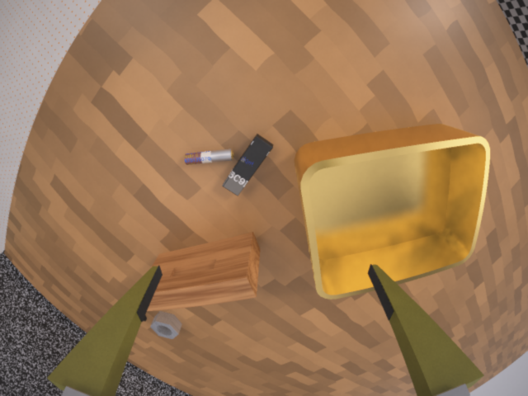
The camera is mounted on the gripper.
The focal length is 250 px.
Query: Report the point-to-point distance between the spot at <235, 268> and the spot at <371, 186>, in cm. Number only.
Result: 14.7
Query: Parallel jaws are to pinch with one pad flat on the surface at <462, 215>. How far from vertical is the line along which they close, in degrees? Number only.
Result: 90
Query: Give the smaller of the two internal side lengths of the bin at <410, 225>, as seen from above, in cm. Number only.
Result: 12.2
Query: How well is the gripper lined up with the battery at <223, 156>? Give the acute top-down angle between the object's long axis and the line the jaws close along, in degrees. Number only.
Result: 5
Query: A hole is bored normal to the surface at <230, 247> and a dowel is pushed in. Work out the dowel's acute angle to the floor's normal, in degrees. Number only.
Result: 90
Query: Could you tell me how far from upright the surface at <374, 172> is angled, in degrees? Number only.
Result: 90
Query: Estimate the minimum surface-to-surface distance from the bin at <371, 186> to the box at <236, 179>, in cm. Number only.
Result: 2.2
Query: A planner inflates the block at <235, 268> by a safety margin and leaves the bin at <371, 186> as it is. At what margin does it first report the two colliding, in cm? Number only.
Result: 5.1
